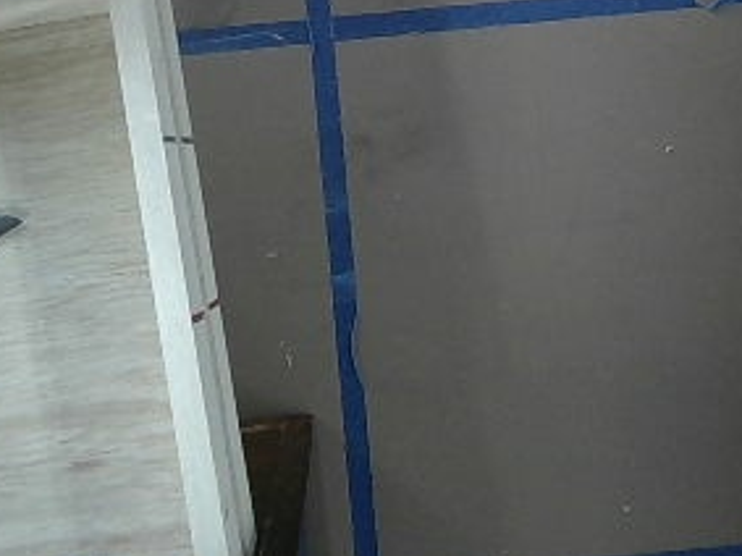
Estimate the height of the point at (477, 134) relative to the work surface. It's 0.0 centimetres up.
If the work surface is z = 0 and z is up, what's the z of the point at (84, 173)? It's 11.1 centimetres up.
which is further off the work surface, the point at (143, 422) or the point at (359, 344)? It's the point at (143, 422).
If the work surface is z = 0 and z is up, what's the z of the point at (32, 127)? It's 10.9 centimetres up.
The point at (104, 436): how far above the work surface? It's 12.1 centimetres up.
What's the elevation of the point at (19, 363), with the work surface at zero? It's 11.8 centimetres up.
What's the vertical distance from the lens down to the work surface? It's 49.6 centimetres up.
